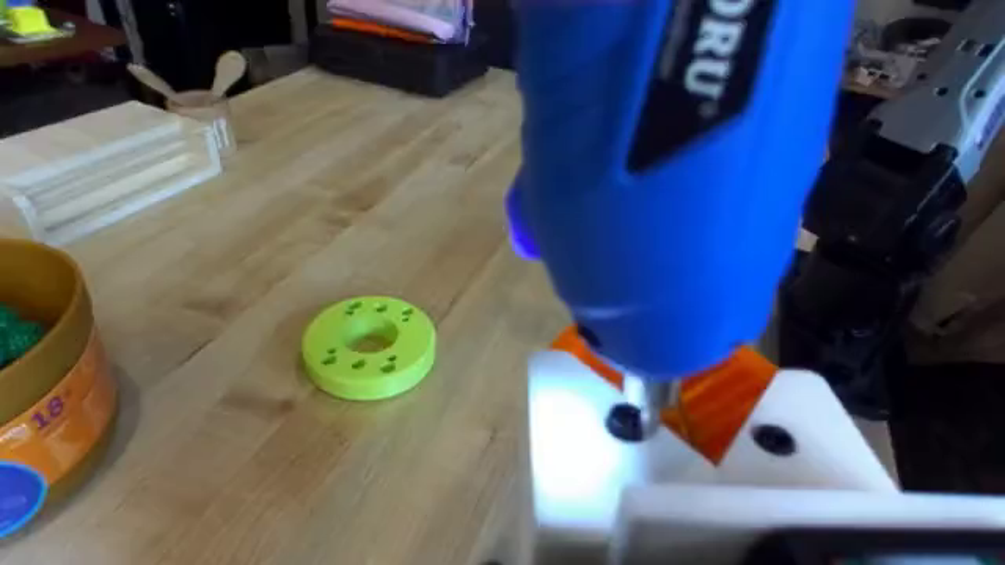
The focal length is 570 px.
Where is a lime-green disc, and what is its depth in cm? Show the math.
Location: (371, 335)
Endpoints: (302, 348), (434, 348)
Apparent size = 434 - 302 = 132 px
Real size: about 8.7 cm
Depth = focal length * real size / apparent size = 570 * 8.7 / 132 = 37.6 cm
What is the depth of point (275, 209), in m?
0.556
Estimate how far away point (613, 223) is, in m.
0.104
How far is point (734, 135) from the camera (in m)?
0.092
